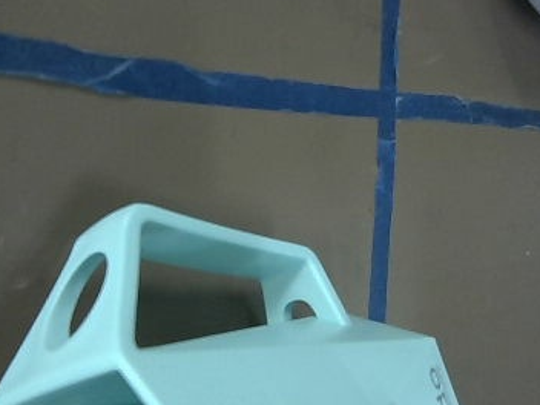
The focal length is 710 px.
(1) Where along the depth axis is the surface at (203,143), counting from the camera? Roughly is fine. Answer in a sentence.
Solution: Its depth is about 20 cm.
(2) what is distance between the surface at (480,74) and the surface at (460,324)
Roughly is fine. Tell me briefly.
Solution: Estimated: 11 cm.
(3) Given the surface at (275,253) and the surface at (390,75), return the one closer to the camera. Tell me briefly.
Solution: The surface at (275,253), by the look of it.
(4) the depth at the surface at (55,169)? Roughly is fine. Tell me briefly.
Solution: 17 cm, roughly.
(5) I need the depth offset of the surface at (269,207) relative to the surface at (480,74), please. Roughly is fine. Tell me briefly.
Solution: Approximately -7 cm.
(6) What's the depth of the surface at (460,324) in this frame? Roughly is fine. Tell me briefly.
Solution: Around 30 cm.
